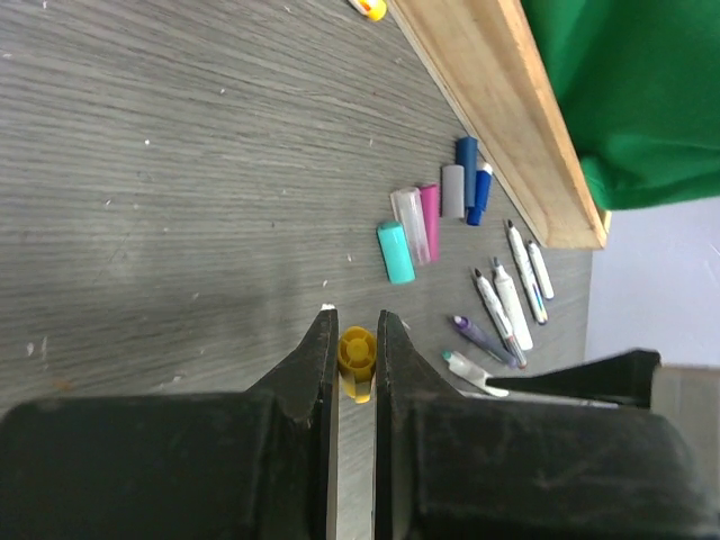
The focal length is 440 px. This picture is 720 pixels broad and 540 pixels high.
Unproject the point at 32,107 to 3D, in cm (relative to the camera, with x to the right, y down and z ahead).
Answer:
(-8.0, -4.0, 10.6)

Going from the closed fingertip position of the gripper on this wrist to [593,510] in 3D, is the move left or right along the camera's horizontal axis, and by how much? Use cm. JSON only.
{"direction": "right", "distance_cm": 1.8}

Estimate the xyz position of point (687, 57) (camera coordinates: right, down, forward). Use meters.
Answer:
(0.192, -0.125, 0.256)

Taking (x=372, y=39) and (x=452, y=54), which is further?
(x=452, y=54)

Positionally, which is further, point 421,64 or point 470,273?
point 470,273

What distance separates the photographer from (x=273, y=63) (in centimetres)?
16.1

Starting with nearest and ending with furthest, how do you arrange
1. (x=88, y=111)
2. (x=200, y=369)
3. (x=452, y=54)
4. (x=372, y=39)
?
(x=88, y=111)
(x=200, y=369)
(x=372, y=39)
(x=452, y=54)

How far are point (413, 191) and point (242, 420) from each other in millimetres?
189

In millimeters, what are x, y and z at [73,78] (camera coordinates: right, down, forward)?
(-74, -50, 112)

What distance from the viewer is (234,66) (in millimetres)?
148

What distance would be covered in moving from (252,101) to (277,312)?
0.255 feet

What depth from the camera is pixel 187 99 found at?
0.137 meters

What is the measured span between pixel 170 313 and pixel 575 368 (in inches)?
7.94

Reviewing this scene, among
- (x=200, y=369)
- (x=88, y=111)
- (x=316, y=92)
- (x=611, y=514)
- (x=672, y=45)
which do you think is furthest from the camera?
(x=672, y=45)

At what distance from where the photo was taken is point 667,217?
0.557m

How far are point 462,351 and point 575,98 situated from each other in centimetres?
20.1

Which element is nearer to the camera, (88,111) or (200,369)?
(88,111)

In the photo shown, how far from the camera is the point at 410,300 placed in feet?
0.804

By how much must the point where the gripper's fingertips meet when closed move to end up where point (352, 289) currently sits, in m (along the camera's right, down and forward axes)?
(-0.001, -0.009, 0.056)

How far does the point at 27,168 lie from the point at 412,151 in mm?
172

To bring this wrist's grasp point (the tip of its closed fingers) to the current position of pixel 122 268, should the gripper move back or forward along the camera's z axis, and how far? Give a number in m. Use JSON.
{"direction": "back", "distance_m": 0.024}

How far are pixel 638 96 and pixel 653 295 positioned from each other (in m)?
0.386

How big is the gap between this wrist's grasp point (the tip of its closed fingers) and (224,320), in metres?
0.045

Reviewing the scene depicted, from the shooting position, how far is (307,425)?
0.060m

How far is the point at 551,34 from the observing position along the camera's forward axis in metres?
0.293

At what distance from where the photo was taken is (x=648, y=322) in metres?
0.581

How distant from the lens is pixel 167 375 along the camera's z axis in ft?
0.454
